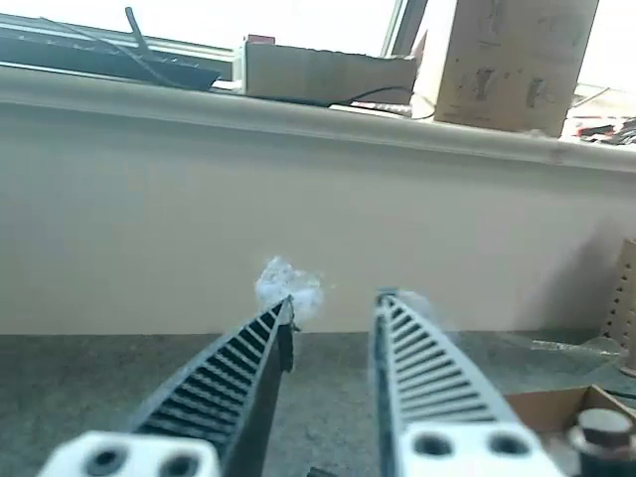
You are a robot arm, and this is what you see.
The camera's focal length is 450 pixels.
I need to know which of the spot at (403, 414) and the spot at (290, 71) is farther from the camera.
The spot at (290, 71).
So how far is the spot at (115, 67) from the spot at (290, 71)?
16.4 centimetres.
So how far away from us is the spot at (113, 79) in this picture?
40.9 centimetres.
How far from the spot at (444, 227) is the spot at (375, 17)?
48.9 centimetres.
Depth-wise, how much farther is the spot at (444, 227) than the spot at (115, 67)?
14.1 centimetres.
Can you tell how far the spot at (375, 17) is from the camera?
83.7 centimetres.
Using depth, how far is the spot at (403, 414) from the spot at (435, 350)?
1.5 centimetres.
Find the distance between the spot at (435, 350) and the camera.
9.4 centimetres.
